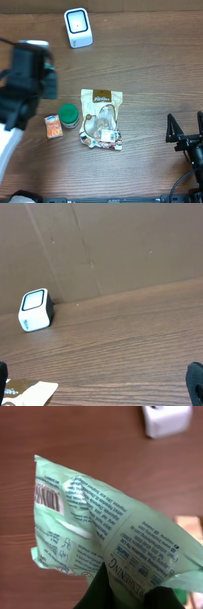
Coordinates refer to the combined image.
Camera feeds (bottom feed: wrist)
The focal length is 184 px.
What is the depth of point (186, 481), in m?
0.392
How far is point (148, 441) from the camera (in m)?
0.423
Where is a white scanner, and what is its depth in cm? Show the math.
Pixel: (167, 419)
Opposite edges: (144, 422), (189, 422)
Apparent size = 189 - 144 = 45 px
Physical size ≈ 9.8 cm
Depth = focal length × physical size / apparent size = 184 × 9.8 / 45 = 40.1 cm
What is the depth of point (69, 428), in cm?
45.2
